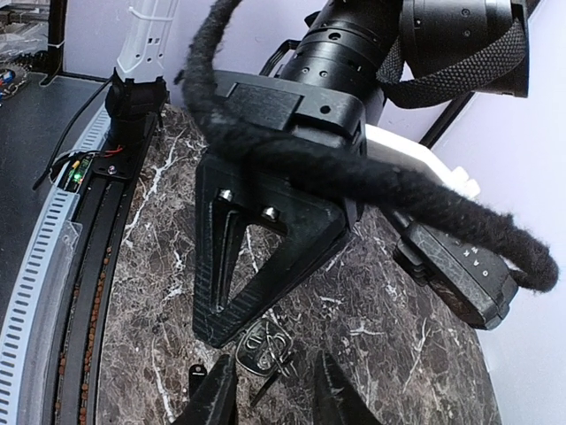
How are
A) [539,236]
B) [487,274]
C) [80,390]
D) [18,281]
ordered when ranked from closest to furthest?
[487,274] → [80,390] → [18,281] → [539,236]

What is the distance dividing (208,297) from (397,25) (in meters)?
0.157

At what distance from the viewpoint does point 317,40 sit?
129 millimetres

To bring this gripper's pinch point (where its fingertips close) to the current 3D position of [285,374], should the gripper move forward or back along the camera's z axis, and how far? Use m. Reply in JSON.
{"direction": "back", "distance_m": 0.017}

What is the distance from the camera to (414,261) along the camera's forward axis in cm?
10.7

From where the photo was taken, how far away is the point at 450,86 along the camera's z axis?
11.5cm

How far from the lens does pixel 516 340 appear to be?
0.464 meters

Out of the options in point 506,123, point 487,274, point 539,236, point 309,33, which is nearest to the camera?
point 487,274

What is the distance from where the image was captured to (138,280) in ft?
1.158

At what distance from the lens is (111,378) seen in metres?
0.264

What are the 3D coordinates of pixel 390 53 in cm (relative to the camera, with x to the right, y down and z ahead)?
(5.6, -7.7, 12.6)

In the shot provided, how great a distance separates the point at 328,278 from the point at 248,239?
145 millimetres

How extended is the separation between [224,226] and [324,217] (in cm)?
4.5

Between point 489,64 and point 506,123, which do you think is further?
point 506,123

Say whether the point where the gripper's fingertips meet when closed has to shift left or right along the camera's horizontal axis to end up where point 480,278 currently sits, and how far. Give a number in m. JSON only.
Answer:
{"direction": "right", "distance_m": 0.074}

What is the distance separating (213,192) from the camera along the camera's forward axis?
0.409 feet

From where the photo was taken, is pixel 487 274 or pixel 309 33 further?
pixel 309 33

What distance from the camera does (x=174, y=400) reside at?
0.278 meters

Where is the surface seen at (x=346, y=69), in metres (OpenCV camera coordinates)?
(0.032, -0.063, 0.121)

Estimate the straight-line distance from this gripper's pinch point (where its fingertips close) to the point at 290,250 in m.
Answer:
0.043

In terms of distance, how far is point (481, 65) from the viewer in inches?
3.73

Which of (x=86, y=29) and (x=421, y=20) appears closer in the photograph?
(x=421, y=20)

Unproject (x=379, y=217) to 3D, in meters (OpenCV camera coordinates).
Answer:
(0.236, 0.009, 0.651)

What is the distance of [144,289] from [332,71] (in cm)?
33.5

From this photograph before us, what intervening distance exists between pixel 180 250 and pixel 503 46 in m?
0.409

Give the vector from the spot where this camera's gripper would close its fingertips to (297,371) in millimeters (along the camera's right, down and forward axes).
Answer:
(30, 153, 263)

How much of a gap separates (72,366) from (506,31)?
0.433 m
